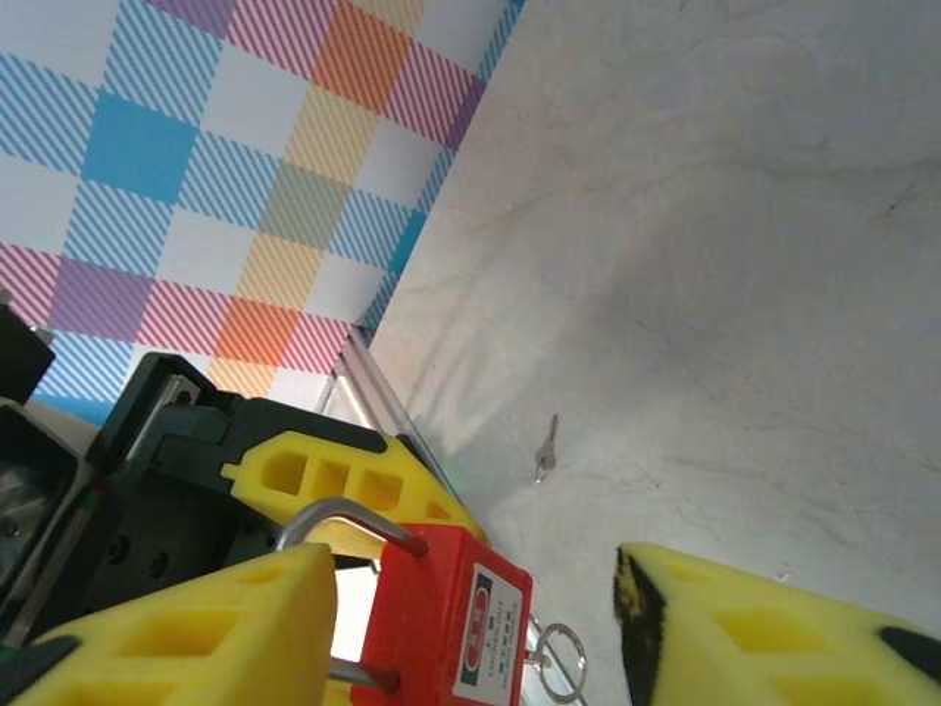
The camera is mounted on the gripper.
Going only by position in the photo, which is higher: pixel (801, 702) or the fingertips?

The fingertips are higher in the photo.

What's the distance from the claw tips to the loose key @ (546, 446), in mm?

approx 376 millimeters

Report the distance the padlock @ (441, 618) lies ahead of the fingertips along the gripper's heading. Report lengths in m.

0.015 meters along the approach axis.

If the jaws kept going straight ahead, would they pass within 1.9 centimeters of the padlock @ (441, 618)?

no

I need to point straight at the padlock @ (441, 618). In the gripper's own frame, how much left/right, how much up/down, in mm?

Move 6 millimeters left and 29 millimeters down.

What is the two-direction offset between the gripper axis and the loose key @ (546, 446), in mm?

Go 63 millimeters right and 197 millimeters down.

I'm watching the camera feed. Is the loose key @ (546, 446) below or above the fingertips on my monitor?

The loose key @ (546, 446) appears above the fingertips in the 2D image.

